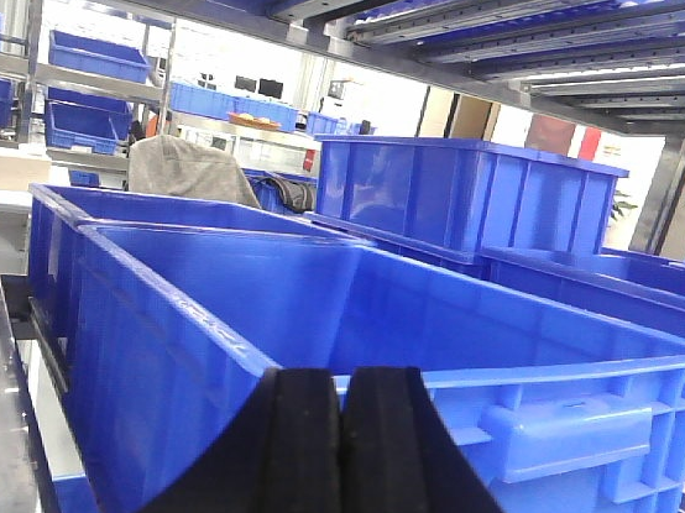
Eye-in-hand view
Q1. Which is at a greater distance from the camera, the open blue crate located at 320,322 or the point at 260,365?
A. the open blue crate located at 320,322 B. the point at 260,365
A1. A. the open blue crate located at 320,322

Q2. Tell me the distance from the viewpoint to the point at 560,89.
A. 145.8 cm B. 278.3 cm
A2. A. 145.8 cm

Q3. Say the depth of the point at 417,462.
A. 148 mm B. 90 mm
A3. B. 90 mm

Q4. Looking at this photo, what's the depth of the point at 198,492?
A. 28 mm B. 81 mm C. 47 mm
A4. B. 81 mm

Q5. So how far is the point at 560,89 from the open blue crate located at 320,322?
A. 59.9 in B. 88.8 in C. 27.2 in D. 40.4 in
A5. D. 40.4 in

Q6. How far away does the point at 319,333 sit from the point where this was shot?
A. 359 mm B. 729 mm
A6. B. 729 mm

